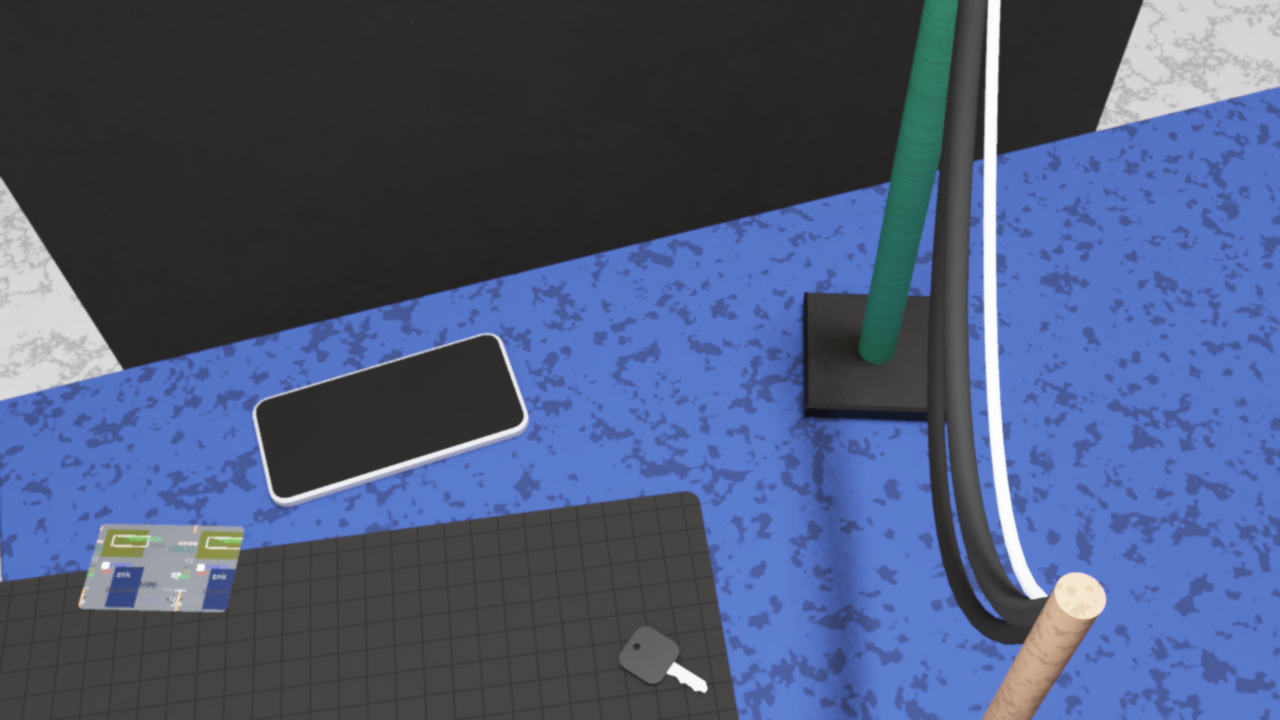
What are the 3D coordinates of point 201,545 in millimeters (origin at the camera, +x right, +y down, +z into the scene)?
(-257, 109, 786)

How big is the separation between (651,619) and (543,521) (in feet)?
0.291

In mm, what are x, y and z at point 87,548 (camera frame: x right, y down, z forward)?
(-325, 111, 789)

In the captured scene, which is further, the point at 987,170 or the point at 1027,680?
the point at 987,170

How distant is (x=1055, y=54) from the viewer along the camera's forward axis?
4.091 feet

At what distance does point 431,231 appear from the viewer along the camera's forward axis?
1.200 metres

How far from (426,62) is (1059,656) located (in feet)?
2.581

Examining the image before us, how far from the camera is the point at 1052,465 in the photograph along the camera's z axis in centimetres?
80.1

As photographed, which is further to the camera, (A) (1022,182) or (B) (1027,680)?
(A) (1022,182)

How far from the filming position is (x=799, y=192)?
130.6 cm

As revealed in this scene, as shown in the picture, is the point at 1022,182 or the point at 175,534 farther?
the point at 1022,182

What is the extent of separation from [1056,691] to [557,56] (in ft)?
2.034

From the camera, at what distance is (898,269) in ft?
2.453

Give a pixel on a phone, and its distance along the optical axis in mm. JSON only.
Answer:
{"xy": [388, 419], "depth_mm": 823}

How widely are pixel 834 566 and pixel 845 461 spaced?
70 millimetres

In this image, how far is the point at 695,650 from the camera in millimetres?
743

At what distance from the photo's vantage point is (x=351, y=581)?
0.771 metres

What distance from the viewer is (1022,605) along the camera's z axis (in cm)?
40.5
